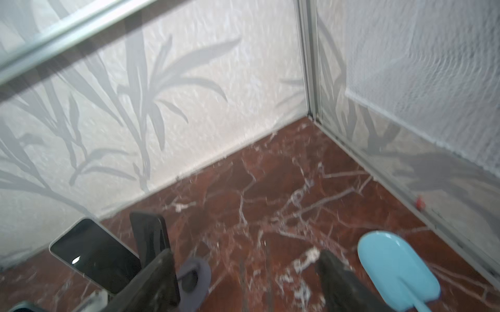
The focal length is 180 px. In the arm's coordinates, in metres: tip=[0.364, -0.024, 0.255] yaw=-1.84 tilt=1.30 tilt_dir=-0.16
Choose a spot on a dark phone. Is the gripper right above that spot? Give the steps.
Dark phone: at (91, 250)
Spot straight below the gripper: below the picture
Offset right in the picture ≈ -0.348 m
Offset up in the picture ≈ 0.087 m
Picture right, in the arm's axes = (cos(yaw), sin(yaw)) = (cos(-1.84), sin(-1.84)) = (-0.266, -0.964)
Picture up, in the arm's axes = (-sin(yaw), cos(yaw)) = (0.964, -0.266)
Move = offset right × picture right + offset up × picture up = -0.348 × (-0.266, -0.964) + 0.087 × (0.964, -0.266) = (0.176, 0.312) m
New position = tip + move = (0.364, -0.024) + (0.176, 0.312) = (0.540, 0.288) m
Distance to move = √(0.176² + 0.312²) = 0.358 m
Lined up (within 0.02 m)? 0.358 ≥ 0.02, so no
